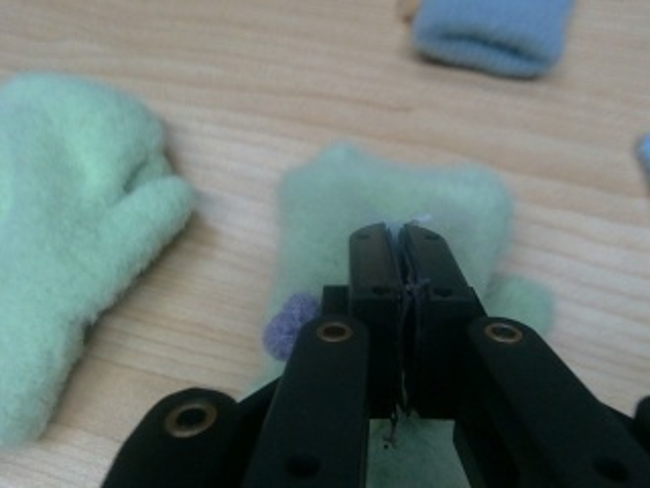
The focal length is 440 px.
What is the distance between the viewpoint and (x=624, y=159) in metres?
0.155

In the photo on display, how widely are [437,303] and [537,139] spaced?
11.9 centimetres

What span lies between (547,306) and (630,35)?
135 millimetres

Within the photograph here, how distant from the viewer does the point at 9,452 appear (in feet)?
0.419

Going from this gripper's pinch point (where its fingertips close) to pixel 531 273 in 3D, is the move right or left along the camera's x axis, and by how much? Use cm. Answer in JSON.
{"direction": "right", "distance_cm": 5.2}

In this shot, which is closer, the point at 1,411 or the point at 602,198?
the point at 1,411

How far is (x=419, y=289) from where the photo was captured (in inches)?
3.07

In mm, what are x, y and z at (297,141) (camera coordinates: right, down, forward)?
(-10, -39, 168)

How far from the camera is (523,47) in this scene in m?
0.161

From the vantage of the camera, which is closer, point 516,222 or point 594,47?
point 516,222

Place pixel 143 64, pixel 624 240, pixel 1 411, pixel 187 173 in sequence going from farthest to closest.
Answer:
pixel 143 64 → pixel 187 173 → pixel 624 240 → pixel 1 411

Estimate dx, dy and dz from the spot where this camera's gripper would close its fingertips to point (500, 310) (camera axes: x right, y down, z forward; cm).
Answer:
(3.5, 1.2, 1.0)

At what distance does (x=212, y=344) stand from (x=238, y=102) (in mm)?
96

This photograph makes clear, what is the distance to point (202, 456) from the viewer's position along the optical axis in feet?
0.157

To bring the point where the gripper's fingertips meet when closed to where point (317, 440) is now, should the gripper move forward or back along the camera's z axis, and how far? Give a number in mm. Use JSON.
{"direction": "back", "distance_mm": 62}

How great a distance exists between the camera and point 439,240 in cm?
9.3

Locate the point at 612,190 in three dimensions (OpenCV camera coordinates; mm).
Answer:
(102, -19, 150)

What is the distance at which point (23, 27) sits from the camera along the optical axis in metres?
0.205

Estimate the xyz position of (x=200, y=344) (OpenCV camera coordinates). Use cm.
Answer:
(-3.8, 3.1, 13.7)

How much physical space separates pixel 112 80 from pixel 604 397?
21.2 centimetres

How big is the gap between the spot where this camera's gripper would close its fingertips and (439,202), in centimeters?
2.3

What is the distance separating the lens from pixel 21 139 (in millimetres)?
145

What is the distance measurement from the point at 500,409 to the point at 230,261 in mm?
108

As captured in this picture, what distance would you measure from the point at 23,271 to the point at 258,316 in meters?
0.067

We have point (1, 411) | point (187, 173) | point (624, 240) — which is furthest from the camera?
point (187, 173)

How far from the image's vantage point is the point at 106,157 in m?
0.143
